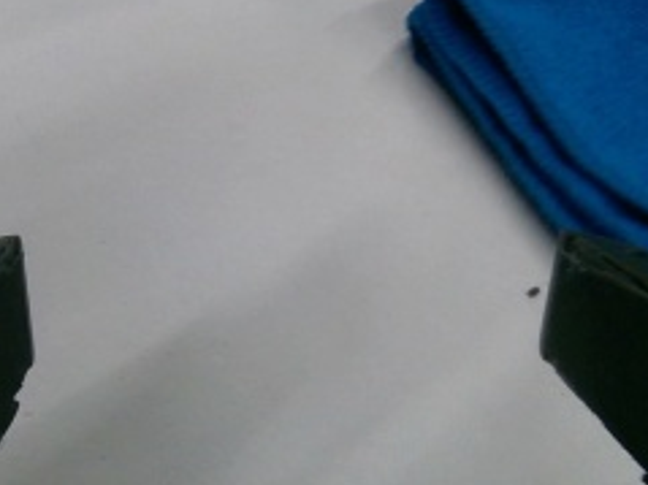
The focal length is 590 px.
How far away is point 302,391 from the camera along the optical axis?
140mm

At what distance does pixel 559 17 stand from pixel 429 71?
1.96 inches

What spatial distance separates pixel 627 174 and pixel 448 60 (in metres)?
0.062

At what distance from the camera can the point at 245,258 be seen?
154 millimetres

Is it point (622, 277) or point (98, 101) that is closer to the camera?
point (622, 277)

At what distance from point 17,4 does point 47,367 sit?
0.127 m

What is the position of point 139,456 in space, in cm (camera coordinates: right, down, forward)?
(-4.0, 4.7, 12.4)

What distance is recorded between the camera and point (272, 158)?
17.2cm

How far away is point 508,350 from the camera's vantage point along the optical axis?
159 millimetres

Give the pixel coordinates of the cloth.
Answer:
(641, 77)

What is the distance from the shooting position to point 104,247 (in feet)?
0.478

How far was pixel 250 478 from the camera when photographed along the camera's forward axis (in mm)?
128

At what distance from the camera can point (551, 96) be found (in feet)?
0.633

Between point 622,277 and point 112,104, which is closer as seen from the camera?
point 622,277

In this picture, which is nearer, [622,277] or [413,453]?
[622,277]

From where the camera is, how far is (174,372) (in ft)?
0.442

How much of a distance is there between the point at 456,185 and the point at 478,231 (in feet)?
0.053

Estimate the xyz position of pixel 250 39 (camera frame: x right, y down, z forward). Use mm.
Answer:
(-25, -69, 196)
